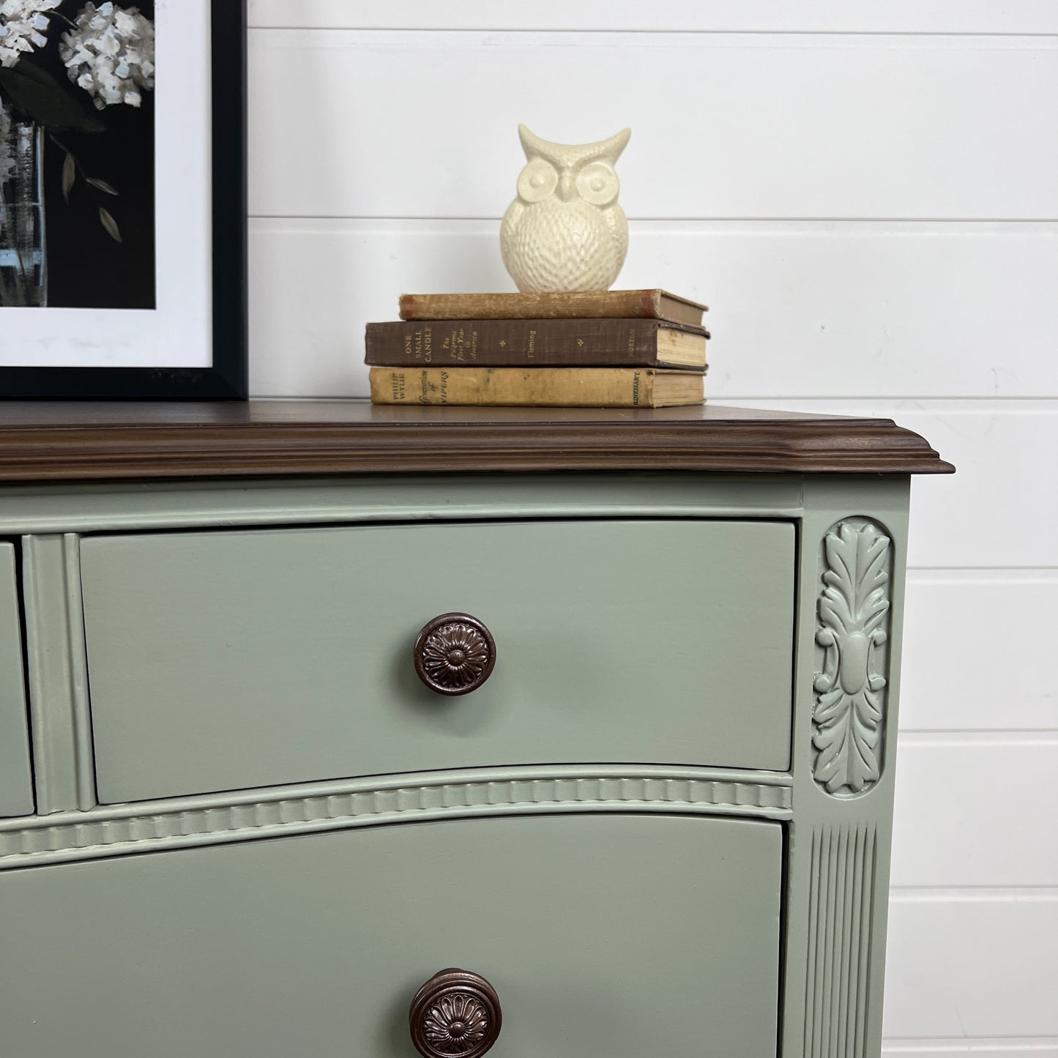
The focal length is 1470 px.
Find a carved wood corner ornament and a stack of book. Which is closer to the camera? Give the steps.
Carved wood corner ornament: at (851, 658), depth ≈ 82.8 cm
Stack of book: at (539, 351), depth ≈ 95.6 cm
Compare the depths: 82.8 < 95.6
Closer: carved wood corner ornament
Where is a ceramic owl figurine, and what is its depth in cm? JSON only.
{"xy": [565, 216], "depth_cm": 103.4}
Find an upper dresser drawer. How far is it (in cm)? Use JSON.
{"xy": [362, 611], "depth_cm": 81.1}
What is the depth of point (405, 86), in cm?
119.4
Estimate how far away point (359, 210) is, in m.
1.208
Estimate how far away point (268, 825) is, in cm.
81.5
